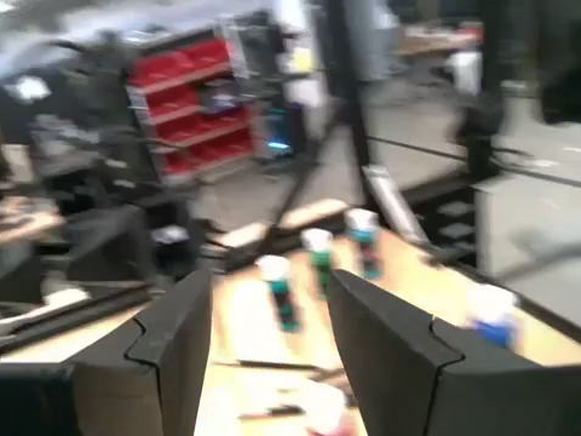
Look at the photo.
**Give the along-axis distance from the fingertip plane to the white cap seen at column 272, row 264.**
35.1 centimetres

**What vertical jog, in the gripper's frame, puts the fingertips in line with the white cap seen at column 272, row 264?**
16.5 centimetres down

